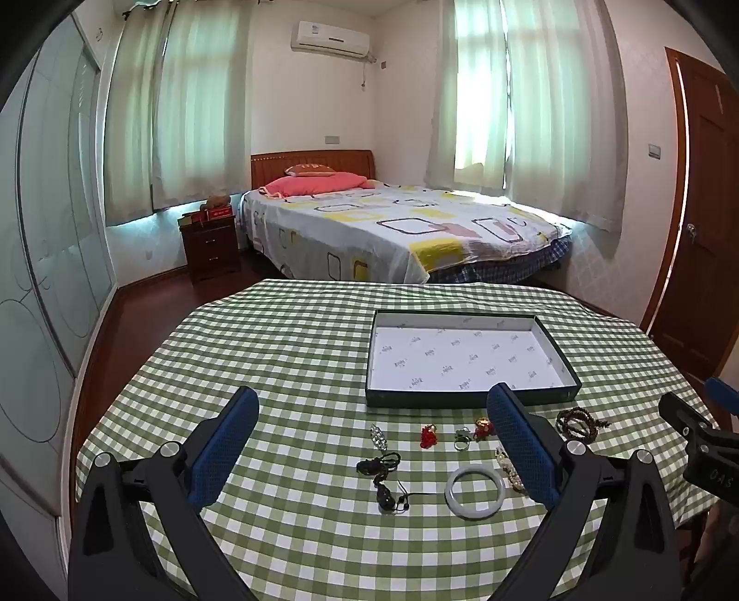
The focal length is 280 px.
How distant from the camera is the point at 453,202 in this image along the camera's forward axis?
1674 mm

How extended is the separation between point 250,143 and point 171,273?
54.04 inches

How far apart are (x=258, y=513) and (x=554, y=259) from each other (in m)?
1.788

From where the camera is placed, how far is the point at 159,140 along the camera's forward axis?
145.1 cm

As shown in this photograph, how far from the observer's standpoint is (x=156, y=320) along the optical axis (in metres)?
1.474

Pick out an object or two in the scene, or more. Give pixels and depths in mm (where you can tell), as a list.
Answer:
- brown bead bracelet (575,421)
- bed (393,227): 981 mm
- red charm (428,436): 313 mm
- nightstand (210,247): 1922 mm
- black cord pendant (385,478)
- white bangle (475,491)

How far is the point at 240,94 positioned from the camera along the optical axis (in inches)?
66.35

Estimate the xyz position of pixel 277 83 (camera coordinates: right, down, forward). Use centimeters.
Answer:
(-90.5, -213.7, 193.9)

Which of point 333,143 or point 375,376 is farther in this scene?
point 333,143

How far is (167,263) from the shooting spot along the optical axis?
6.631 feet

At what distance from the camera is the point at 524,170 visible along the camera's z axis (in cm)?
156.3

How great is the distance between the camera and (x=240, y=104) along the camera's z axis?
173.5 cm

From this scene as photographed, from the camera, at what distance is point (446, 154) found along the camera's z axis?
6.627 feet

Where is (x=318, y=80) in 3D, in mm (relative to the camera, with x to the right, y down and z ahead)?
(-561, -2325, 2140)

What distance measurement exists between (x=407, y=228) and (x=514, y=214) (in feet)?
3.072

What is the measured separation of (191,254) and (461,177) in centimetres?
219.0

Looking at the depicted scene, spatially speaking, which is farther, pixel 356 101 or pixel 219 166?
pixel 356 101

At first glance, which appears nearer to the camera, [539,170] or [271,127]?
[539,170]
